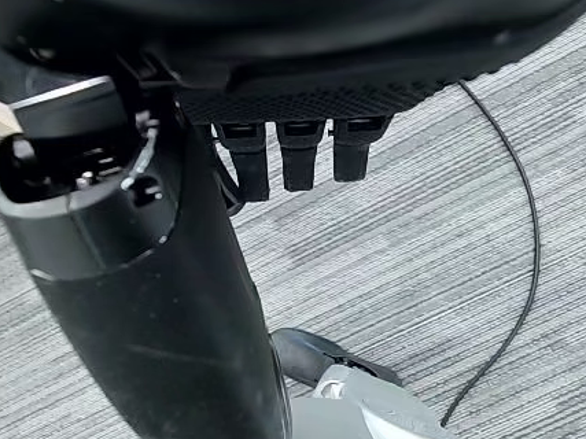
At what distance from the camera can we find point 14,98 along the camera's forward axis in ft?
0.19

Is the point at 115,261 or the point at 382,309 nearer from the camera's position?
the point at 115,261

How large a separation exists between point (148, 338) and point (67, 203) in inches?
1.22

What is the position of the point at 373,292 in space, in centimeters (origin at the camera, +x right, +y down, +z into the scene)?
(11.8, 11.0, 63.0)

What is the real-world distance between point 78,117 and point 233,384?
2.57 inches

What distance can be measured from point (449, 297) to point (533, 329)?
115 mm

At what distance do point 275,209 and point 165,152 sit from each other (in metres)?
0.60

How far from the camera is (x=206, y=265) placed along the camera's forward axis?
0.253ft

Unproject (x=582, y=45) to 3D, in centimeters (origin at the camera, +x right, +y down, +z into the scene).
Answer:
(42.7, -25.8, 66.9)

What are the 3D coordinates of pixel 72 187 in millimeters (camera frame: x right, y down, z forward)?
(-37, -5, 65)

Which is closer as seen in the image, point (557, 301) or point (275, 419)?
point (275, 419)

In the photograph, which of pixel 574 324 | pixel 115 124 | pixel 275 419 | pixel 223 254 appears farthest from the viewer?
pixel 574 324

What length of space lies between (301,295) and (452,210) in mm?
258

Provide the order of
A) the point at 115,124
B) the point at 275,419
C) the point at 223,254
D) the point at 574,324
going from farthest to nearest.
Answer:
the point at 574,324, the point at 275,419, the point at 223,254, the point at 115,124

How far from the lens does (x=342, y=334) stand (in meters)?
0.62

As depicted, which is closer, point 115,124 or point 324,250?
point 115,124

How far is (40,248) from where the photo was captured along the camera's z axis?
0.06 m

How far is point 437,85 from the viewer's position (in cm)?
6.9

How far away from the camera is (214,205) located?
79 mm

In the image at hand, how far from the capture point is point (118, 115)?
0.194 feet

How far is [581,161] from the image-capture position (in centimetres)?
64.0

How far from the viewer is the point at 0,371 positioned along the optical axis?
2.189ft

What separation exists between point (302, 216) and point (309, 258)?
0.226ft
